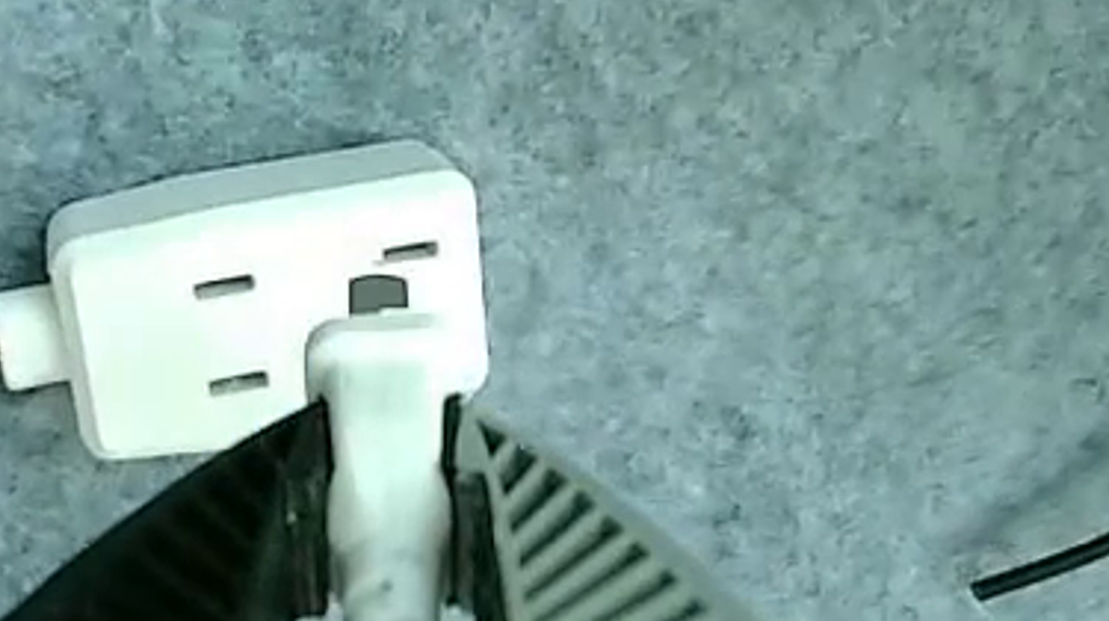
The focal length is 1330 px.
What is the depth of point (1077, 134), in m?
0.20
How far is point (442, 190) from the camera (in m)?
0.16
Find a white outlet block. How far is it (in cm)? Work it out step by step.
Location: (193, 288)
Opposite edges: (1, 349), (481, 262)
Size in pixels = sqrt((481 - 1)**2 + (349 - 262)**2) = 488 px
Physical size ~ 5.8 cm
Distance from the camera = focal length * physical size / size in pixels = 1330 * 5.8 / 488 = 15.8 cm
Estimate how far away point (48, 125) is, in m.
0.16
